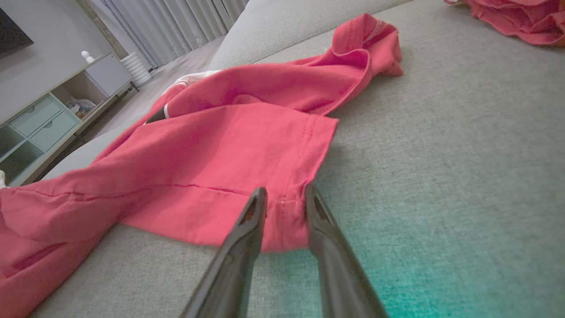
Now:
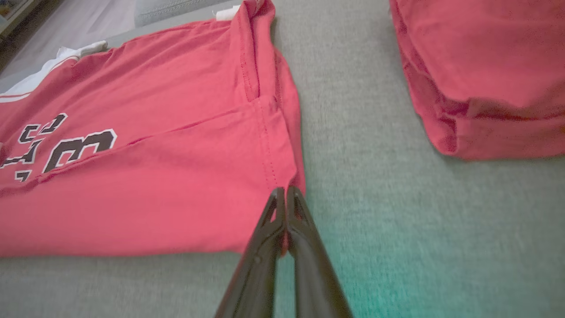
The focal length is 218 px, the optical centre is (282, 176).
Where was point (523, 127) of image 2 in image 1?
out of view
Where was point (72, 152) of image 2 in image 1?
hidden
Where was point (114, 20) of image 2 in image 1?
hidden
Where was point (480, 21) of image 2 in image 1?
out of view
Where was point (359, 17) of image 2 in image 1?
[418, 13]
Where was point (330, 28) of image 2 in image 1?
[398, 23]
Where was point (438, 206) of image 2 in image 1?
out of view
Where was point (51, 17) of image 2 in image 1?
[114, 117]
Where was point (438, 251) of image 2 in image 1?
out of view
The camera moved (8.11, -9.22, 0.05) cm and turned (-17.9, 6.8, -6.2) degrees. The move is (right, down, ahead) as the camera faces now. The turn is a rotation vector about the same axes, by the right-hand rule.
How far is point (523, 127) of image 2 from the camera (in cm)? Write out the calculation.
Match in image 1: out of view, so can't triangulate
Estimated depth ≈ 10.1 cm
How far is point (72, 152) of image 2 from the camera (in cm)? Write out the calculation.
Match in image 1: hidden, so can't triangulate
Estimated depth ≈ 17.8 cm
